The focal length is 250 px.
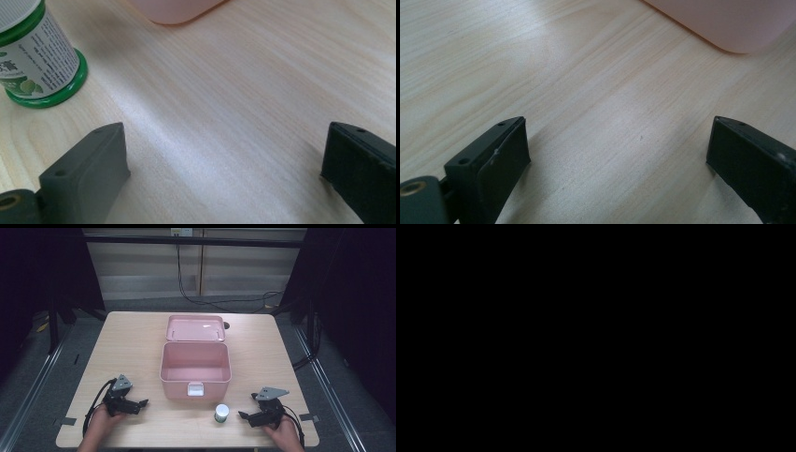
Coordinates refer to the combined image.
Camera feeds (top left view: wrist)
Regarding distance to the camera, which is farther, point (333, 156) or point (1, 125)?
point (1, 125)

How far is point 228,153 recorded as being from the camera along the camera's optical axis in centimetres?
10.4

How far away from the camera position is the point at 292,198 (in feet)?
0.309

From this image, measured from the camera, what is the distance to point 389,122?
4.33 inches

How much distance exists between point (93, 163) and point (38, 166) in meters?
0.055

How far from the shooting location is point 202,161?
0.103m

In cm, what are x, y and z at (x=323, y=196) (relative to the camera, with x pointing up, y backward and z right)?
(-3.3, -9.4, 5.0)

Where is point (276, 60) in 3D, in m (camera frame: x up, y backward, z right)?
(0.027, -0.130, 0.041)

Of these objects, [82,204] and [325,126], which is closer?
[82,204]

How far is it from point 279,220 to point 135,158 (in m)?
0.062

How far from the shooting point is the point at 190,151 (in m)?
0.105

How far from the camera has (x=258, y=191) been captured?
0.315 ft

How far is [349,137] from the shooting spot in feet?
0.241

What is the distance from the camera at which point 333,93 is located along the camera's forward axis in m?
0.119

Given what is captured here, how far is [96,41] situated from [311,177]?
129mm

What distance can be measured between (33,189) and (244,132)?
9.0 cm

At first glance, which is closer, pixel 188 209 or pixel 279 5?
pixel 188 209
